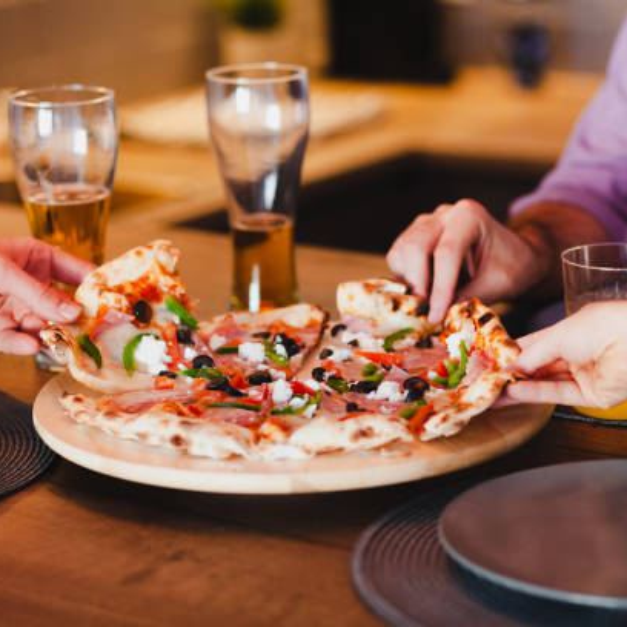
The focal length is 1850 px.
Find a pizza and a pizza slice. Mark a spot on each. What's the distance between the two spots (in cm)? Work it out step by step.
Pizza: at (272, 364), depth ≈ 124.5 cm
Pizza slice: at (411, 360), depth ≈ 124.4 cm
Offset across the image ≈ 9.3 cm
Depth offset = 124.5 − 124.4 = 0.1 cm
Straight-line distance = √(offset across the image² + depth offset²) = √(9.3² + 0.1²) = 9.3 cm
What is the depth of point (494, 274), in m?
1.392
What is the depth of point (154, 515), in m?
1.091
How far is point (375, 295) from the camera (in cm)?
129.7
